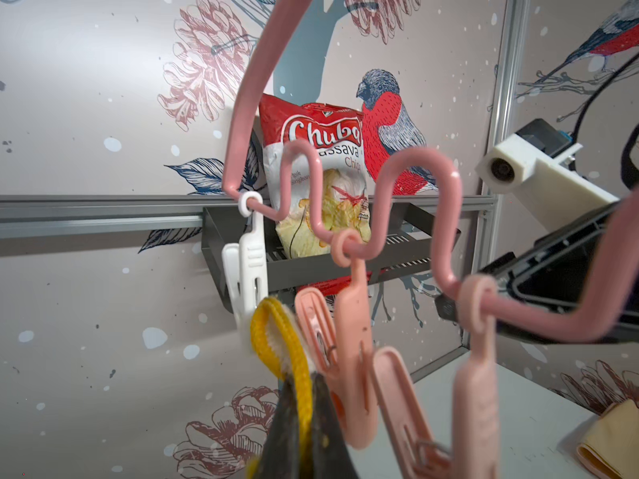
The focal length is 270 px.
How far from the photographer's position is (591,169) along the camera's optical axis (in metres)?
0.65

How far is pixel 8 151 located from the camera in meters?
0.25

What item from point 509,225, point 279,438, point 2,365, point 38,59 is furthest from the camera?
point 509,225

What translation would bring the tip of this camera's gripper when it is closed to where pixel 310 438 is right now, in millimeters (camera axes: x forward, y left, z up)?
(-24, -5, -1)

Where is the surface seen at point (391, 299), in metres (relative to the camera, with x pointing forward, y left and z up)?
(0.702, -0.179, -0.142)

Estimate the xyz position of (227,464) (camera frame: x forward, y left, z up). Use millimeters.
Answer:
(458, 160, -362)

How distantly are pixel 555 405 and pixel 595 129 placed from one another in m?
0.58

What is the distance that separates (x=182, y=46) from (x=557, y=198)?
424 mm

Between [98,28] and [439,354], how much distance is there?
3.213ft

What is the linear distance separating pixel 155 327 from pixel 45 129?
25.8 centimetres

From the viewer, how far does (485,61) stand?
715mm

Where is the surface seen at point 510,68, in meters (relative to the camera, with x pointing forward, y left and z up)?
(0.735, -0.494, 0.419)

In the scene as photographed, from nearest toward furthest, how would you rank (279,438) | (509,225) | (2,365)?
(279,438), (2,365), (509,225)

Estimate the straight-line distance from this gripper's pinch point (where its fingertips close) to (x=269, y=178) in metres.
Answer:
0.28

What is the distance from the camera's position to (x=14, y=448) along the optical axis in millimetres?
292

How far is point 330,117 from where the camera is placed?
1.304ft

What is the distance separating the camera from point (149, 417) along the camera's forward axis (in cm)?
38.1

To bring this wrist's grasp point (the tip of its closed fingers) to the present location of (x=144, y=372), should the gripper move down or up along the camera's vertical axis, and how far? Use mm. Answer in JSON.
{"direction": "down", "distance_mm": 130}

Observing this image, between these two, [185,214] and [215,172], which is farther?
[215,172]

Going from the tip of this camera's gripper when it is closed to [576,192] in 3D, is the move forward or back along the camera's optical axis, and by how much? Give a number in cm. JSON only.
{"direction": "forward", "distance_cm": 9.7}

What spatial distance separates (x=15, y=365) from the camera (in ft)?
0.93

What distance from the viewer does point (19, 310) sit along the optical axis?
10.93 inches

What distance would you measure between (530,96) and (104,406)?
1.06 meters

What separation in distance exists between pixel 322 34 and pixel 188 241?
388 millimetres

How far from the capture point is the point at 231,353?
45.0cm

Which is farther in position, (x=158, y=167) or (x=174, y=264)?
(x=174, y=264)

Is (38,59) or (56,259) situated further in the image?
(56,259)
